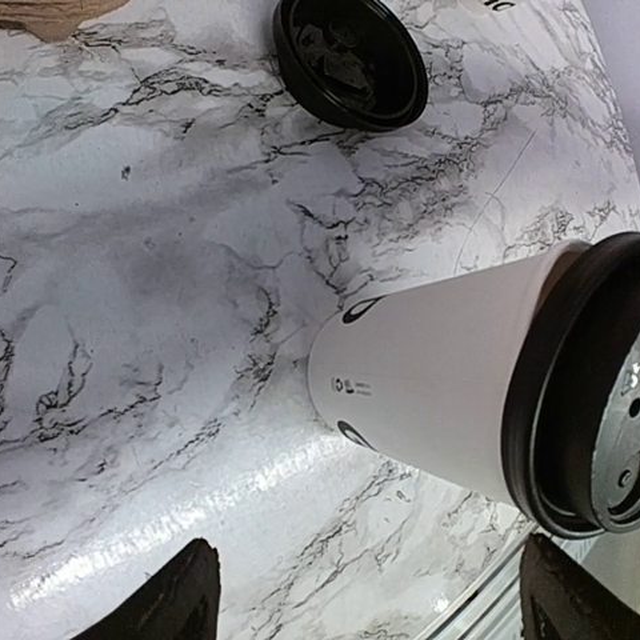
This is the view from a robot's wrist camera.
Prompt: whats the distance to the black lid at pixel [620, 392] from the gripper fingers
No need to be exact. Don't use digits.
Response: seven centimetres

